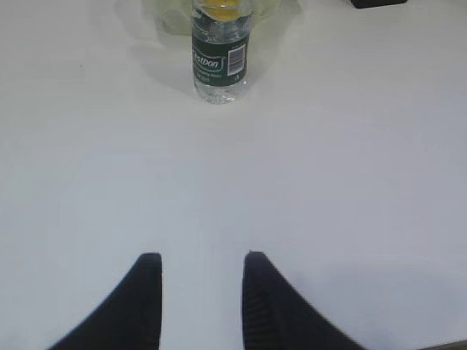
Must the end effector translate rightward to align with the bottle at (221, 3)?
Yes
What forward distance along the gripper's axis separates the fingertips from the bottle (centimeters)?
30.6 cm
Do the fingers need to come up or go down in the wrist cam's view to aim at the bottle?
Up
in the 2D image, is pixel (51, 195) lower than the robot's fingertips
No
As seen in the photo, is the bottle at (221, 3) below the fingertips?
No
